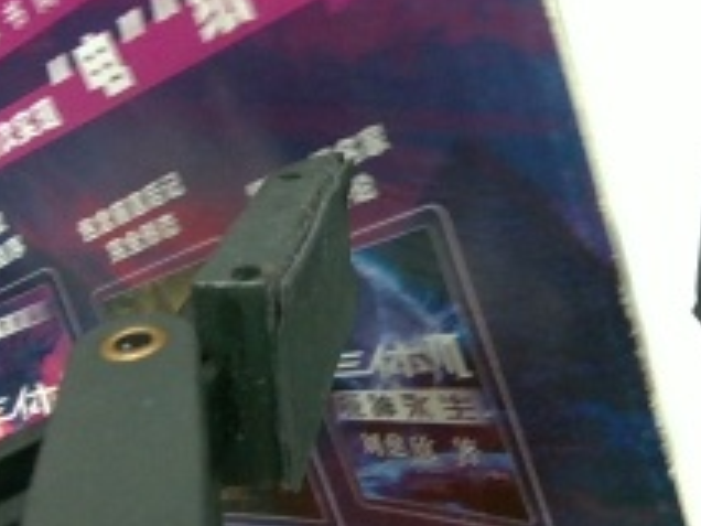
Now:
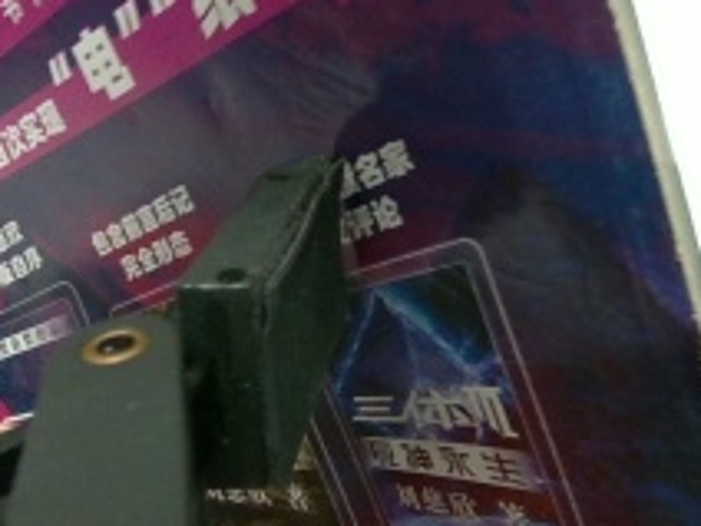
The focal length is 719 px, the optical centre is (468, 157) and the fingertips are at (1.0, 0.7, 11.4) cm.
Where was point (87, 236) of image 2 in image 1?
[74, 223]
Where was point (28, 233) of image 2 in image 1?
[12, 223]
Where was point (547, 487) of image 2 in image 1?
[495, 419]
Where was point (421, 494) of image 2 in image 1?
[384, 440]
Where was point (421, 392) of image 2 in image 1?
[387, 345]
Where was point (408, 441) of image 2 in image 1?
[374, 392]
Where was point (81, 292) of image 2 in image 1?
[63, 278]
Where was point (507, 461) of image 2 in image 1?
[462, 400]
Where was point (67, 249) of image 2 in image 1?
[52, 237]
